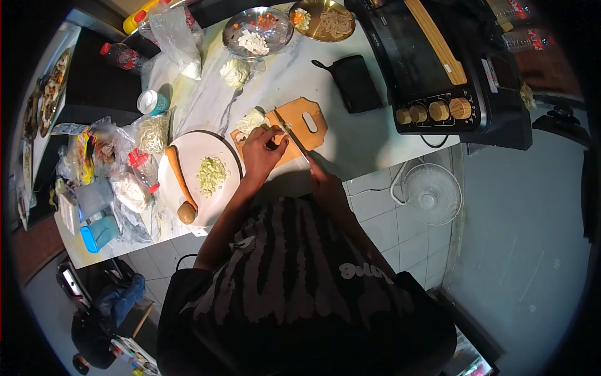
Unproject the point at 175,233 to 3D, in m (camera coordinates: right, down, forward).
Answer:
(-0.403, 0.124, 0.502)

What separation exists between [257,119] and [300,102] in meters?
0.118

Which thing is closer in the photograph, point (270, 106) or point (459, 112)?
point (459, 112)

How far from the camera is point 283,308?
0.183 meters

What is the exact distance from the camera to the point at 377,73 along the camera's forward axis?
17.85 inches

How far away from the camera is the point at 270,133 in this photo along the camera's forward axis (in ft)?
1.355

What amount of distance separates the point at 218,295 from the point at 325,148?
1.381 feet

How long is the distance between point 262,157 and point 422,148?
1.642 feet

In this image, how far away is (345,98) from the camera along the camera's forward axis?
46.1 centimetres

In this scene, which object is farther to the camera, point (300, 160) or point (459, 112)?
point (300, 160)

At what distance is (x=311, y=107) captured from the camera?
0.458m

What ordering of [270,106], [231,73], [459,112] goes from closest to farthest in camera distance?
[459,112]
[231,73]
[270,106]

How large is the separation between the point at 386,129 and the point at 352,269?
0.427m

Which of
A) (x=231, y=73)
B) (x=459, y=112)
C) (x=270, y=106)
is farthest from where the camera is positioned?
(x=270, y=106)

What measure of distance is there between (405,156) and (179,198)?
68.5 centimetres

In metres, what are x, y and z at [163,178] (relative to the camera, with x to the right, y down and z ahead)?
(-0.397, -0.044, 0.441)

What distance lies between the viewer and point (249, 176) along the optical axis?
43.7 centimetres

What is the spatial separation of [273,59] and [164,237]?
0.630 meters

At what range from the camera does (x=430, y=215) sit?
1.163 m

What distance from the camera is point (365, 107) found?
1.538 feet

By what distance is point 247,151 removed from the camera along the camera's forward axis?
421mm

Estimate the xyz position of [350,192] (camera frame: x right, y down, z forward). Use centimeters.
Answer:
(37.8, -1.4, 151.8)

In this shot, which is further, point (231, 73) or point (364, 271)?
point (231, 73)
